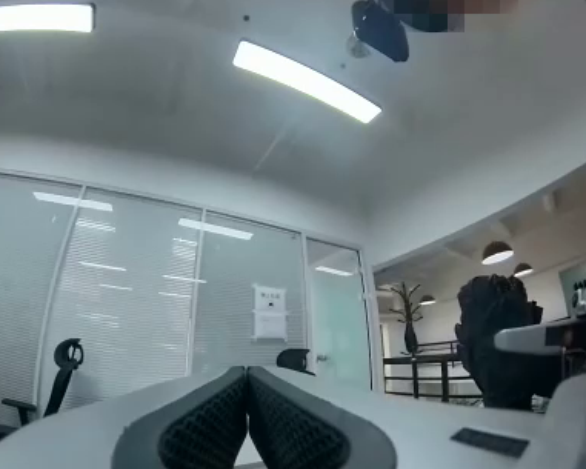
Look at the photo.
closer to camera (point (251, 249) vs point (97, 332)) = point (97, 332)
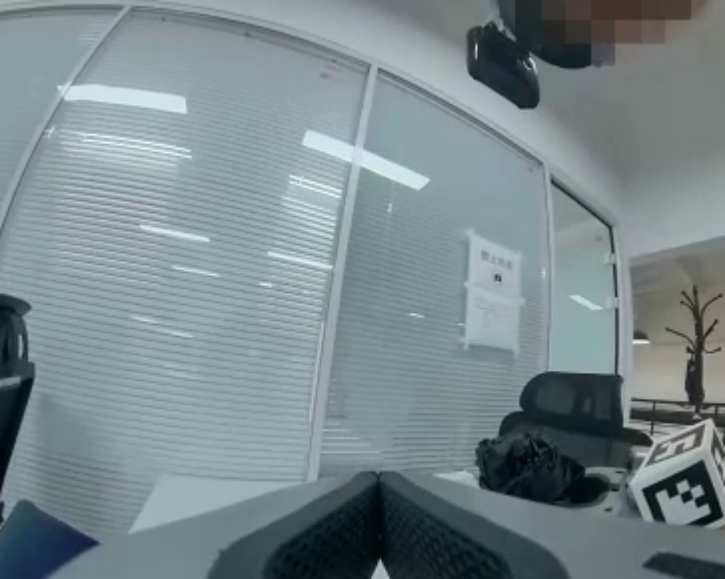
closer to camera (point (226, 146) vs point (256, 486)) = point (256, 486)
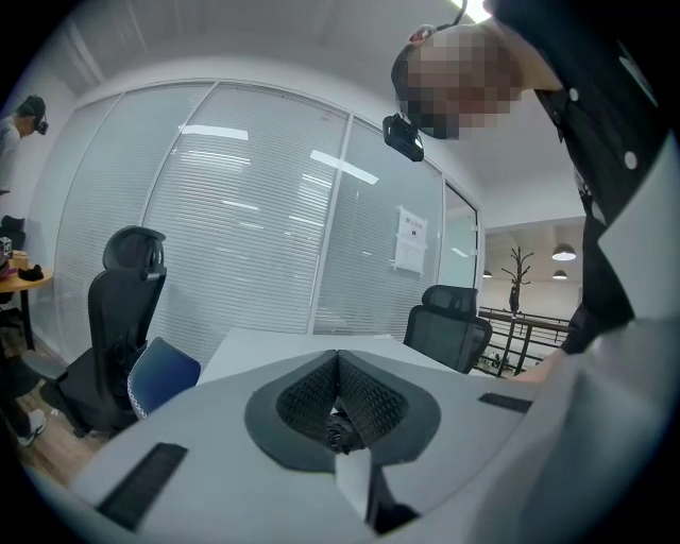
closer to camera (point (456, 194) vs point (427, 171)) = point (427, 171)
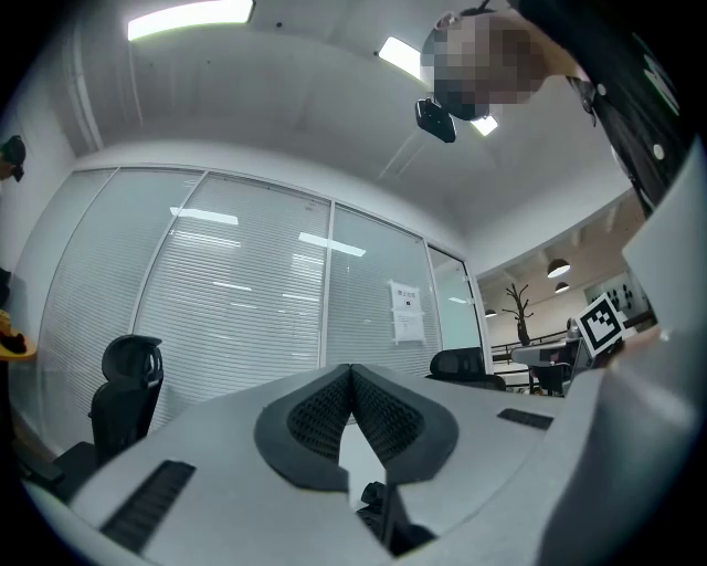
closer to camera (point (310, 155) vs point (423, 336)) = point (423, 336)
